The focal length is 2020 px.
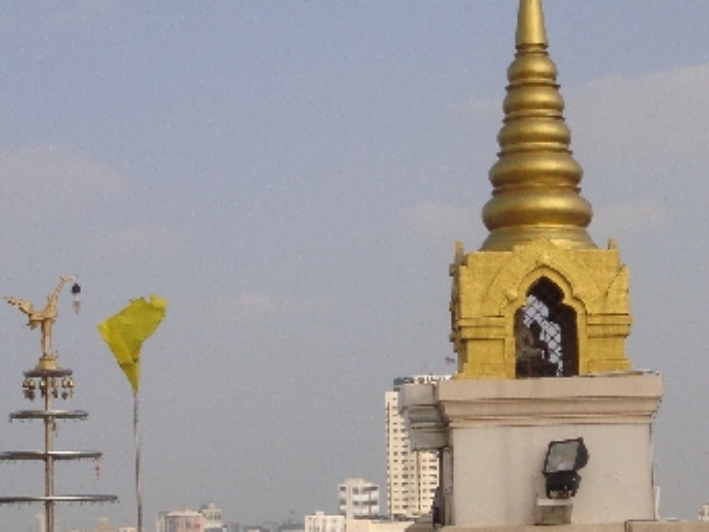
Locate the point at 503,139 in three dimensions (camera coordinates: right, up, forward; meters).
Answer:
(1.81, 1.54, 24.45)

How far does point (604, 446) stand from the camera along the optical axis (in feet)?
71.0

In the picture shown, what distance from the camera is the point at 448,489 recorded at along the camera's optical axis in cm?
2238

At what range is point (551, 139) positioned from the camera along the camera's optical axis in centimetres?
2415

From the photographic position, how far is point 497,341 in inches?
914

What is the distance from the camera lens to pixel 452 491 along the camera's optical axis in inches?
851

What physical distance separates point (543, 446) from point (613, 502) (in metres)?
0.96

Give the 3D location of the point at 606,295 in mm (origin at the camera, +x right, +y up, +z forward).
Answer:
(2924, -346, 23273)

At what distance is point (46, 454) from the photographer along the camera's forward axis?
18.2m

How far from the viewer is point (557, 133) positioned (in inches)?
952

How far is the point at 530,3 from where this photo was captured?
80.8 feet

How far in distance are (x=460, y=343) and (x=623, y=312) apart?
1915 millimetres

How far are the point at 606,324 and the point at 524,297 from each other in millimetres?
1005

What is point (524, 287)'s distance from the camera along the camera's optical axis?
23352mm

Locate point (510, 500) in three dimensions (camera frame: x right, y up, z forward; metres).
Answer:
(1.66, -2.50, 21.46)

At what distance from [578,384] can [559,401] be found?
0.27 m

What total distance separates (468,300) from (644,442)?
2.83 metres
